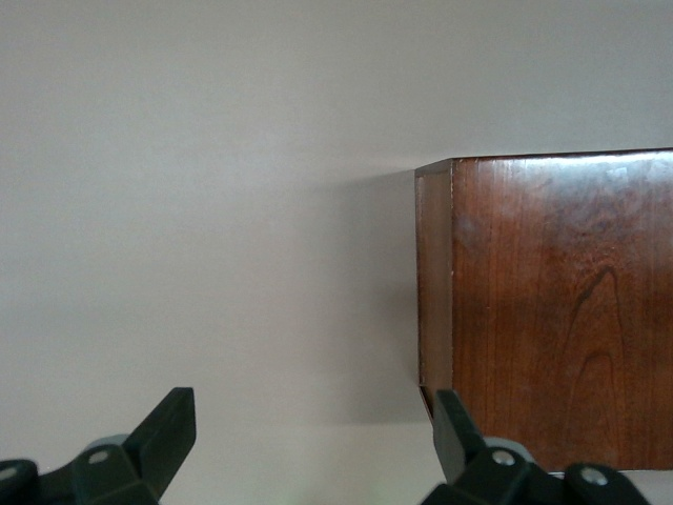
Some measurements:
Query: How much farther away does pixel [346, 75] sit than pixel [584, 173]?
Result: How much farther pixel [346, 75] is than pixel [584, 173] from the camera: 188 mm.
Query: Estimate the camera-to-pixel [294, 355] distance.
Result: Looking through the camera, pixel [294, 355] is about 643 mm away.
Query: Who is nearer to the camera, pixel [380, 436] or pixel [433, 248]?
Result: Between pixel [380, 436] and pixel [433, 248], the one more in the foreground is pixel [433, 248].
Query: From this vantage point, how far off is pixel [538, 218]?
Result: Seen from the camera, pixel [538, 218] lies at a depth of 399 mm.
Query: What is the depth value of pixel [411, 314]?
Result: The distance between the lens and pixel [411, 314] is 630 mm.
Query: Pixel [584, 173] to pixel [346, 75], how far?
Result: Going straight from pixel [584, 173] to pixel [346, 75] covers 344 mm.
